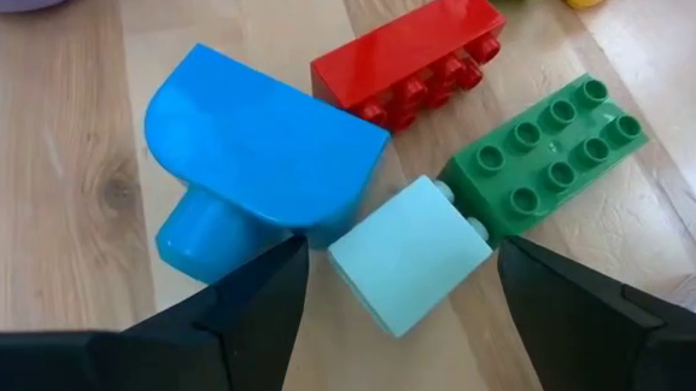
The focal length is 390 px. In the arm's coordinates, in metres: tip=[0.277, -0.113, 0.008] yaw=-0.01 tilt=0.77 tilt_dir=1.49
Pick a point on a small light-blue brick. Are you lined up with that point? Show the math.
Small light-blue brick: at (408, 261)
Where the gripper would land, going straight down: (409, 255)
Error right in the picture ≈ -0.001 m
Error up in the picture ≈ -0.001 m
Picture right, in the arm's axes = (cos(yaw), sin(yaw)) = (cos(-0.01), sin(-0.01)) = (1.000, -0.010)
Picture up, in the arm's axes = (-sin(yaw), cos(yaw)) = (0.010, 1.000)
Move = error right * picture right + error up * picture up = -0.001 * (1.000, -0.010) + (-0.001) * (0.010, 1.000) = (-0.001, -0.001) m
New position = tip + move = (0.277, -0.113) + (-0.001, -0.001) = (0.276, -0.114) m
Distance to move = sqrt((-0.001)^2 + (-0.001)^2) = 0.001 m
Lined up (within 0.02 m)? 0.001 < 0.02, so yes
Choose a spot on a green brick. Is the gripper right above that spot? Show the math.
Green brick: at (547, 151)
Where the gripper would land, going straight down: (409, 255)
Error right in the picture ≈ 0.045 m
Error up in the picture ≈ 0.033 m
Picture right, in the arm's axes = (cos(yaw), sin(yaw)) = (cos(-0.01), sin(-0.01)) = (1.000, -0.010)
Picture up, in the arm's axes = (-sin(yaw), cos(yaw)) = (0.010, 1.000)
Move = error right * picture right + error up * picture up = 0.045 * (1.000, -0.010) + 0.033 * (0.010, 1.000) = (0.045, 0.033) m
New position = tip + move = (0.277, -0.113) + (0.045, 0.033) = (0.322, -0.080) m
Distance to move = sqrt(0.045^2 + 0.033^2) = 0.056 m
Lined up (within 0.02 m)? 0.056 >= 0.02, so no
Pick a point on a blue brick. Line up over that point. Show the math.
Blue brick: at (257, 164)
Where the gripper would land, going straight down: (409, 255)
Error right in the picture ≈ -0.041 m
Error up in the picture ≈ 0.019 m
Picture right, in the arm's axes = (cos(yaw), sin(yaw)) = (cos(-0.01), sin(-0.01)) = (1.000, -0.010)
Picture up, in the arm's axes = (-sin(yaw), cos(yaw)) = (0.010, 1.000)
Move = error right * picture right + error up * picture up = -0.041 * (1.000, -0.010) + 0.019 * (0.010, 1.000) = (-0.041, 0.019) m
New position = tip + move = (0.277, -0.113) + (-0.041, 0.019) = (0.236, -0.094) m
Distance to move = sqrt((-0.041)^2 + 0.019^2) = 0.045 m
Lined up already (within 0.02 m)? 0.045 >= 0.02, so no
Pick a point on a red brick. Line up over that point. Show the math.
Red brick: at (408, 54)
Where the gripper would land, going straight down: (409, 255)
Error right in the picture ≈ -0.001 m
Error up in the picture ≈ 0.058 m
Picture right, in the arm's axes = (cos(yaw), sin(yaw)) = (cos(-0.01), sin(-0.01)) = (1.000, -0.010)
Picture up, in the arm's axes = (-sin(yaw), cos(yaw)) = (0.010, 1.000)
Move = error right * picture right + error up * picture up = -0.001 * (1.000, -0.010) + 0.058 * (0.010, 1.000) = (0.000, 0.058) m
New position = tip + move = (0.277, -0.113) + (0.000, 0.058) = (0.277, -0.055) m
Distance to move = sqrt(0.000^2 + 0.058^2) = 0.058 m
Lined up already (within 0.02 m)? 0.058 >= 0.02, so no
